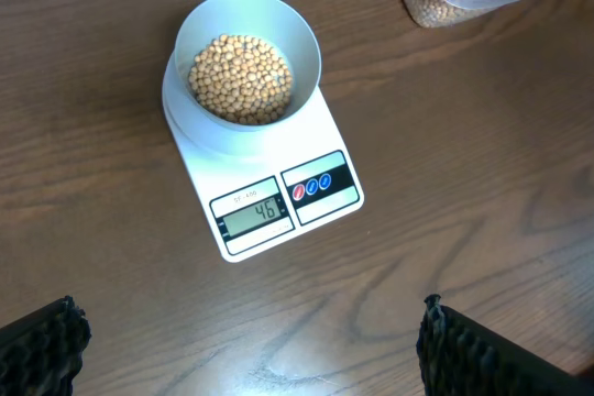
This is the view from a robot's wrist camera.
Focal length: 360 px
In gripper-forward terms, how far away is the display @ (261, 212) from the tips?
~227 millimetres.
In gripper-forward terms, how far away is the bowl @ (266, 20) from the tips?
~283 millimetres.
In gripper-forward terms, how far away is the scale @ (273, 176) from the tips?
~245 millimetres.
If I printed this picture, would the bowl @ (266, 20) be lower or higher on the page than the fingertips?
Higher.
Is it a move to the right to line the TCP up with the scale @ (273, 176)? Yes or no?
Yes.
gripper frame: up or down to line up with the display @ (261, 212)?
Down.
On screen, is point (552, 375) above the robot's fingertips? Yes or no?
No.
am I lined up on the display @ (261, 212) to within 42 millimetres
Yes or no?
No.
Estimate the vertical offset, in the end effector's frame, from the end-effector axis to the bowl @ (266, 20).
Up by 75 millimetres.
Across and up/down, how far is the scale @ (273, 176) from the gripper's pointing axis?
Right by 16 millimetres, down by 59 millimetres.
